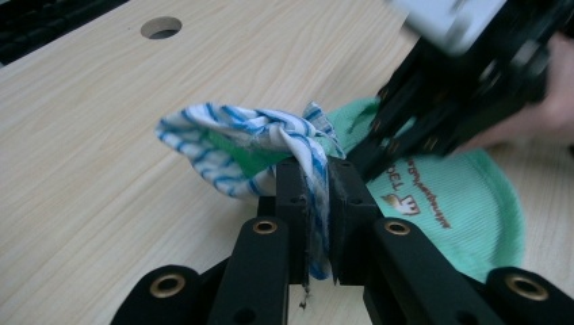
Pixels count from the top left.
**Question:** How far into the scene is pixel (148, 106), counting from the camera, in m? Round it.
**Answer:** That's 0.28 m.

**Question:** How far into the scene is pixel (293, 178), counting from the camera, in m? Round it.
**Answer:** That's 0.09 m.

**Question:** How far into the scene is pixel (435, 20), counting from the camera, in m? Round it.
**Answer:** That's 0.13 m.

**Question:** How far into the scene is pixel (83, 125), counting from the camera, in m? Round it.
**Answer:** That's 0.27 m.

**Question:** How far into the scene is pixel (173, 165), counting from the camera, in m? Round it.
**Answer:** That's 0.25 m.

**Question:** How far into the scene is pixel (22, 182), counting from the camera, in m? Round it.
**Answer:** That's 0.24 m.

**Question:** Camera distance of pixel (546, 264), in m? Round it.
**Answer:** Somewhere near 0.20 m.

